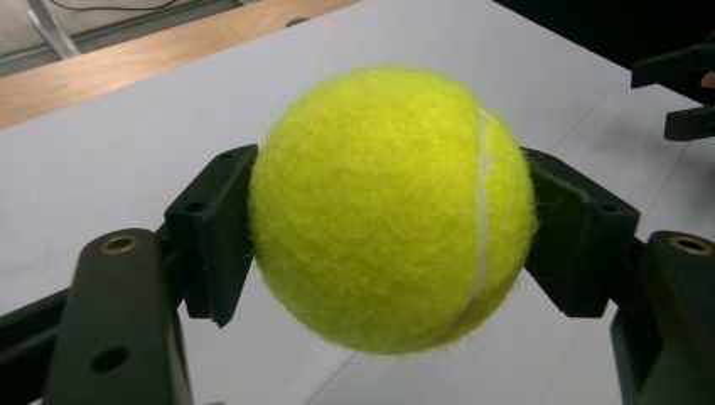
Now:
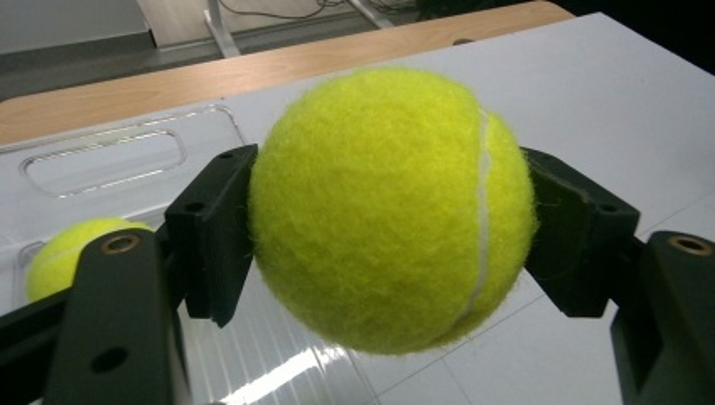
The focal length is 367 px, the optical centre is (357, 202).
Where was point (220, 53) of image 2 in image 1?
[58, 58]
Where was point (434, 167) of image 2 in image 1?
moved
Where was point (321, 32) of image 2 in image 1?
[184, 22]
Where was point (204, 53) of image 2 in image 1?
[40, 62]
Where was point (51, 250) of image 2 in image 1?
out of view
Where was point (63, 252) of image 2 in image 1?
out of view
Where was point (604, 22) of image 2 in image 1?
out of view
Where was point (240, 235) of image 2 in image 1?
on the gripper
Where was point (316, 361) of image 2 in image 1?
out of view
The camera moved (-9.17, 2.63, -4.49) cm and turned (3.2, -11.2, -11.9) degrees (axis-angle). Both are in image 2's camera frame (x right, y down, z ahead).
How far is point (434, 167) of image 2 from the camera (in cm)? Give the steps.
Same point in image 1: it moved, so can't triangulate
Depth by eye: about 5.9 cm
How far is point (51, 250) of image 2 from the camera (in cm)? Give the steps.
Same point in image 1: out of view, so can't triangulate
Depth by eye: about 17.4 cm
